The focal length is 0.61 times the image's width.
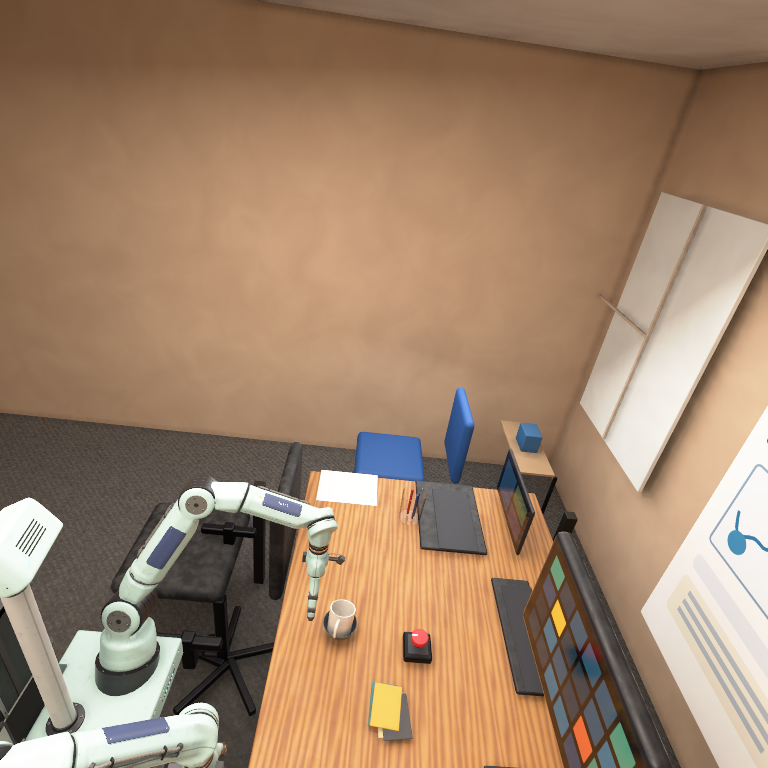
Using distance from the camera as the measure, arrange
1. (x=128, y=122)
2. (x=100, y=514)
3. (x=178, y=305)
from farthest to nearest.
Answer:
1. (x=178, y=305)
2. (x=100, y=514)
3. (x=128, y=122)

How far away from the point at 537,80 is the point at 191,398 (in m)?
3.081

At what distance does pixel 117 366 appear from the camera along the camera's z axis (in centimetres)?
353.2

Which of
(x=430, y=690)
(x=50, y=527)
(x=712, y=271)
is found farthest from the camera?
(x=712, y=271)

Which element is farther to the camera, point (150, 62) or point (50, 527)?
point (150, 62)

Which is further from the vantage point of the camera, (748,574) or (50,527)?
(748,574)

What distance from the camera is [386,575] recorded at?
1971mm

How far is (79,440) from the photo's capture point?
357.6 centimetres

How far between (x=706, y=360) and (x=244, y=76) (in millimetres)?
2766

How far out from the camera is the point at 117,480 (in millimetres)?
3278

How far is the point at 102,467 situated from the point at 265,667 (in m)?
1.901

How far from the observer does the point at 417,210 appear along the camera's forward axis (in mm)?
2978

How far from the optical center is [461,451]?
2.768 meters

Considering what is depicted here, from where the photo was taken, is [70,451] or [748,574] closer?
[748,574]

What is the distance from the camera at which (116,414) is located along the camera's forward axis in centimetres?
374.2

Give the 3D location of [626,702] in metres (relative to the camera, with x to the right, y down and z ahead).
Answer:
(0.506, 0.664, 1.005)

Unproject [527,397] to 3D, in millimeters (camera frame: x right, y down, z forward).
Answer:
(1085, 102, 3646)

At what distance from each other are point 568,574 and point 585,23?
6.816 ft

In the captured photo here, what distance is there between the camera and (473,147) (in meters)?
2.802

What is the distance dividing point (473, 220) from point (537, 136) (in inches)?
22.37

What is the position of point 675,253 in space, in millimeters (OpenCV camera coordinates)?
(1509, -676, 2497)

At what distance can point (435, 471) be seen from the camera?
3786 mm

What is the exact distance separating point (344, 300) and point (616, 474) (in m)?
2.063
